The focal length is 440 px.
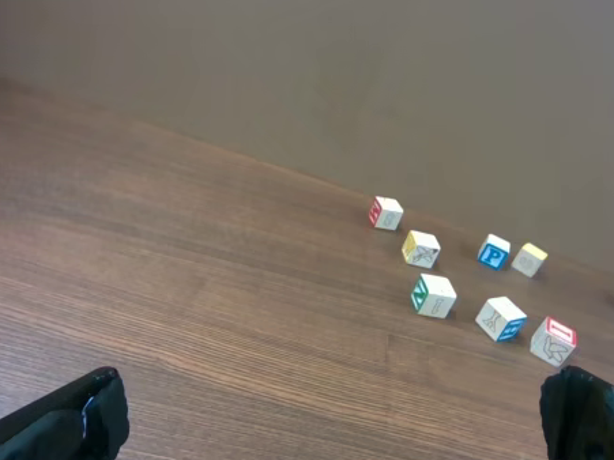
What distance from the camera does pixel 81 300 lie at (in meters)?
0.33

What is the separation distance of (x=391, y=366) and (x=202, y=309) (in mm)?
157

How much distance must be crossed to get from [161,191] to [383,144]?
11.40 inches

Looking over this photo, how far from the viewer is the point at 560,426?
0.09 m

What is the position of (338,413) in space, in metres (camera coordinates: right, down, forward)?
(0.022, 0.126, 0.301)

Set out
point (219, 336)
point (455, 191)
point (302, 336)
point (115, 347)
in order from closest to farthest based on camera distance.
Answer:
point (115, 347)
point (219, 336)
point (302, 336)
point (455, 191)

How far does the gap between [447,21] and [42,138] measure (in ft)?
1.57

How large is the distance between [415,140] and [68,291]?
439 millimetres

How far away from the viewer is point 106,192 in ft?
1.49

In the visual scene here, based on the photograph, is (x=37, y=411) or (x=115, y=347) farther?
(x=115, y=347)

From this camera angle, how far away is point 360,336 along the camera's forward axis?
0.37 metres

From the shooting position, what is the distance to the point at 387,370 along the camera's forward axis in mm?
347

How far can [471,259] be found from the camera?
1.804 ft

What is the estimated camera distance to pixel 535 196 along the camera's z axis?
0.60 meters

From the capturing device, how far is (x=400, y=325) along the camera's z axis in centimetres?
39.8

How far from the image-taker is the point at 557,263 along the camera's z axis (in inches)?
24.42

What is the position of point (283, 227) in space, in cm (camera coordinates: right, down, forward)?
(-2.4, -0.2, 48.8)

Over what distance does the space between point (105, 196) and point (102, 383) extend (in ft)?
1.29

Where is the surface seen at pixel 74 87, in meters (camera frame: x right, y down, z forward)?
(-0.308, -0.189, 0.614)

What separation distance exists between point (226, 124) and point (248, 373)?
39.2cm

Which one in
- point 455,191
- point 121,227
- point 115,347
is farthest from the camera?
point 455,191

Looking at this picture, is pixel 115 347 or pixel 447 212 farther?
pixel 447 212

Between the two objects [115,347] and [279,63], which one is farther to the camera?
[279,63]
